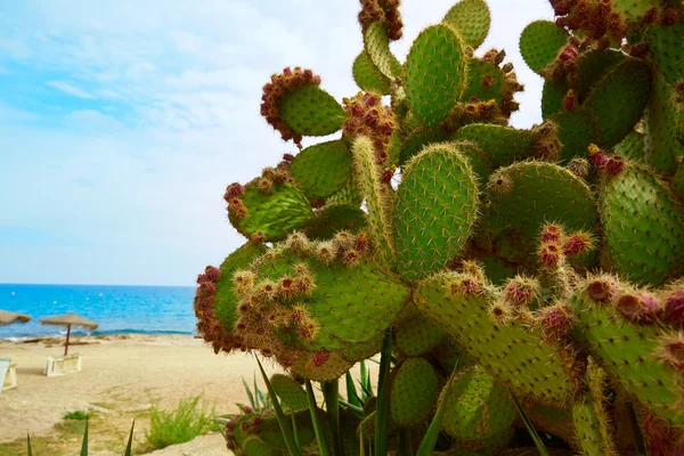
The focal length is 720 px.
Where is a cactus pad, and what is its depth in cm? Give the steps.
Location: (433, 210)
Endpoints: (416, 278), (449, 146)
Apparent span = sqrt((449 - 416)^2 + (278 - 146)^2) = 136 px
Actual span: about 28.9 cm
Distance = focal length * actual span / apparent span = 720 * 28.9 / 136 = 153.0 cm
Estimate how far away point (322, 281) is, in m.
1.577
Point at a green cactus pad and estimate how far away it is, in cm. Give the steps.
Location: (496, 340)
Endpoints: (421, 282), (571, 398)
Apparent span = sqrt((571 - 421)^2 + (398 - 282)^2) = 190 px
Actual span: about 35.3 cm
Distance = focal length * actual span / apparent span = 720 * 35.3 / 190 = 133.8 cm
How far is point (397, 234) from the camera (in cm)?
159.3
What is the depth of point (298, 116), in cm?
205.2
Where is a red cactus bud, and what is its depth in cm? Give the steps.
Location: (640, 307)
Endpoints: (617, 303), (661, 311)
Apparent span = sqrt((661 - 617)^2 + (311 - 303)^2) = 45 px
Actual span: about 6.5 cm
Distance = focal length * actual span / apparent span = 720 * 6.5 / 45 = 104.0 cm
